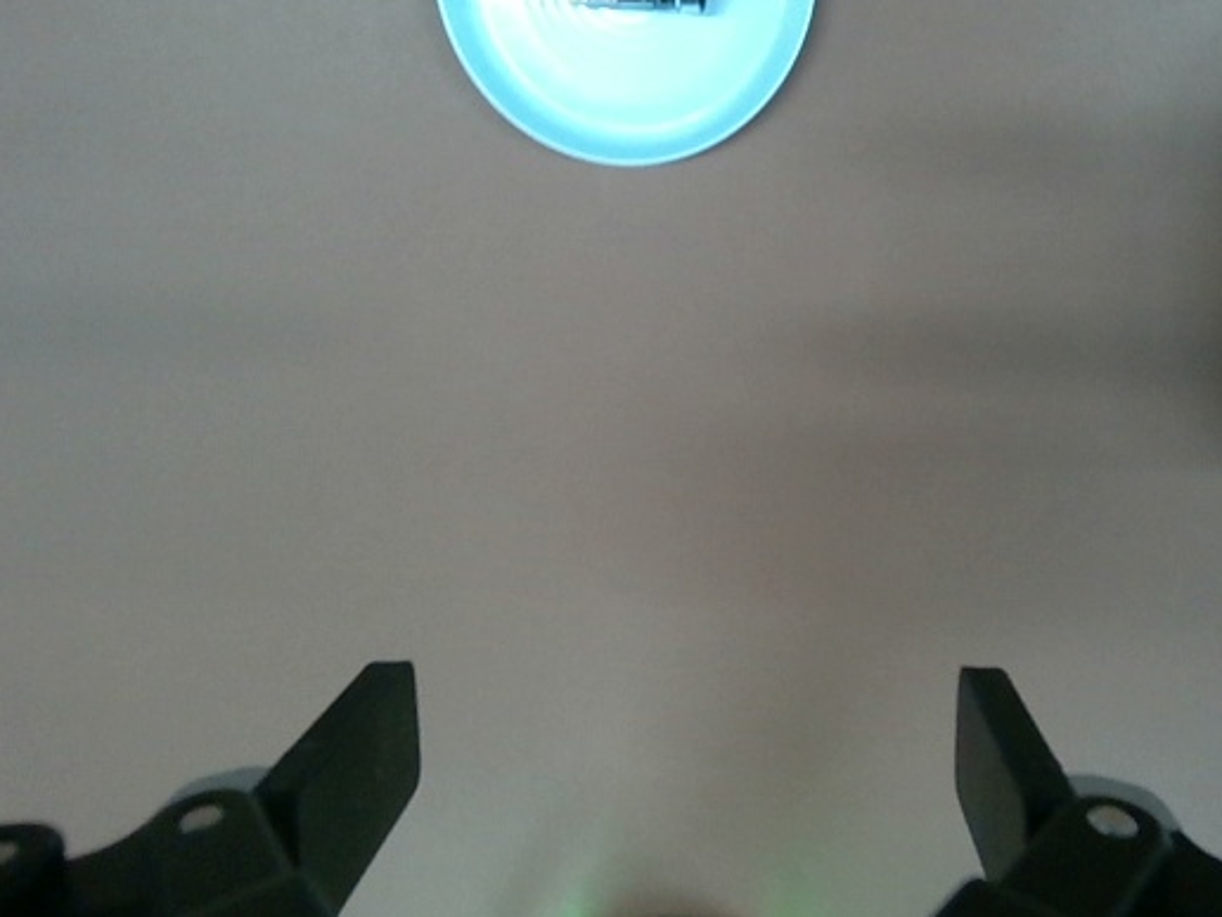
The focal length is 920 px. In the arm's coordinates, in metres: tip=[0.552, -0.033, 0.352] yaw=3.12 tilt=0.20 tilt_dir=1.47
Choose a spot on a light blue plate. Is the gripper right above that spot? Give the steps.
Light blue plate: at (607, 86)
Spot straight below the gripper: (734, 295)
Gap right in the picture ≈ -0.062 m
Gap up in the picture ≈ 0.113 m
Picture right, in the arm's axes = (cos(yaw), sin(yaw)) = (cos(3.12), sin(3.12)) = (-1.000, 0.022)
Picture up, in the arm's axes = (-sin(yaw), cos(yaw)) = (-0.022, -1.000)
Move = gap right × picture right + gap up × picture up = -0.062 × (-1.000, 0.022) + 0.113 × (-0.022, -1.000) = (0.060, -0.114) m
Goal = tip + move = (0.552, -0.033) + (0.060, -0.114) = (0.612, -0.147) m
Distance to move = √(0.060² + (-0.114)²) = 0.129 m
Lined up (within 0.02 m)? 0.129 ≥ 0.02, so no
